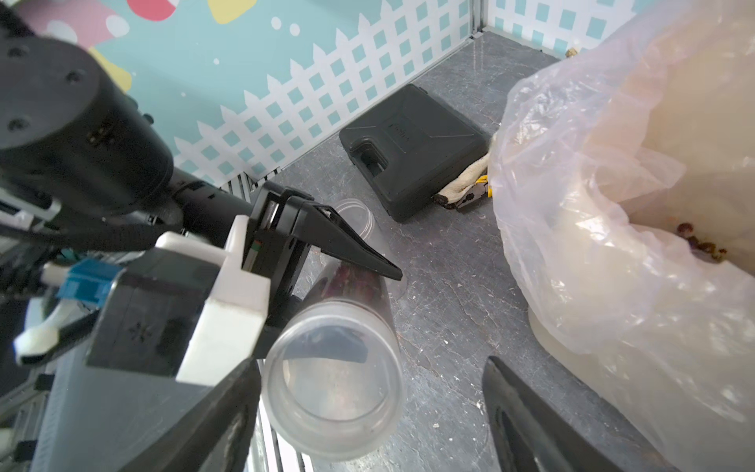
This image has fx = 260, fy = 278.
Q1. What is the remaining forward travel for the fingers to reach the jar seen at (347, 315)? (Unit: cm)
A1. 1.3

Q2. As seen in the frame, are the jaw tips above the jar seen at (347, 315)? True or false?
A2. false

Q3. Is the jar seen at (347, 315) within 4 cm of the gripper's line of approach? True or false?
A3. true

